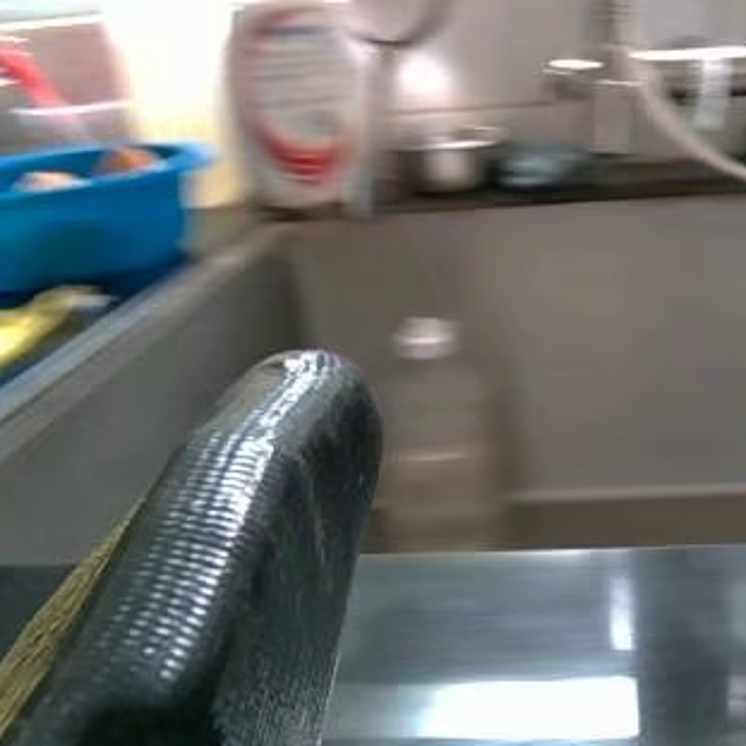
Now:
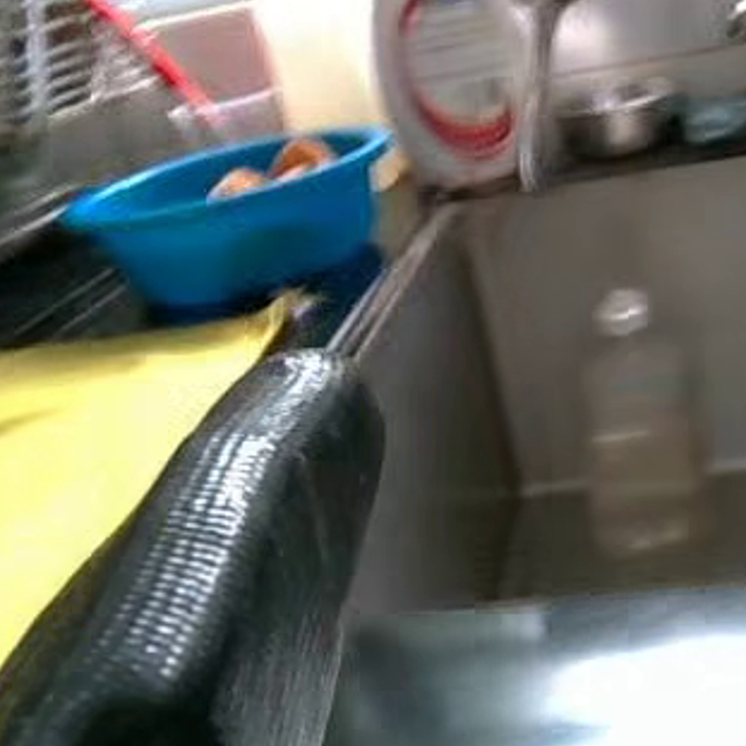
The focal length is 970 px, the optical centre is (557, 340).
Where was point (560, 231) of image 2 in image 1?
[384, 259]
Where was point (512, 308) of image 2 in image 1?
[335, 327]
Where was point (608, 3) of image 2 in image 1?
[441, 52]
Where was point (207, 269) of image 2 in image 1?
[4, 261]
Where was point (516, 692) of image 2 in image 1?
hidden
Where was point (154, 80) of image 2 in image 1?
[4, 78]
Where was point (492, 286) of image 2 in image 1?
[317, 305]
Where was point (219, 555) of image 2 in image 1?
on the gripper
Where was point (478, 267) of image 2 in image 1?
[303, 286]
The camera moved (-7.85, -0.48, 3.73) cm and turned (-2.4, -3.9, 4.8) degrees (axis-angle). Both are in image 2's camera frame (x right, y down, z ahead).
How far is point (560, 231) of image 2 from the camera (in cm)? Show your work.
In image 1: (384, 259)
Lens distortion: small
With the camera's turn undone = (384, 259) rotated by (2.4, 3.9, -4.8) degrees = (443, 231)
Parallax in x = 443 - 560 = -117 px
Pixels from centre = 443 - 557 = -114 px
Depth = (focal length * move right - pixels from centre * move ahead) / parallax = (970 * (-7.85) - (-114) * 3.73) / (-117) = (-7614.5 - (-425.22)) / (-117) = -7189.28 / (-117) = 61.4 cm
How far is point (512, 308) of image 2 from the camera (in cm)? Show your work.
In image 1: (335, 327)
Lens distortion: small
With the camera's turn undone = (335, 327) rotated by (2.4, 3.9, -4.8) degrees = (401, 302)
Parallax in x = 401 - 512 = -111 px
Pixels from centre = 401 - 557 = -156 px
Depth = (focal length * move right - pixels from centre * move ahead) / parallax = (970 * (-7.85) - (-156) * 3.73) / (-111) = (-7614.5 - (-581.88)) / (-111) = -7032.62 / (-111) = 63.4 cm
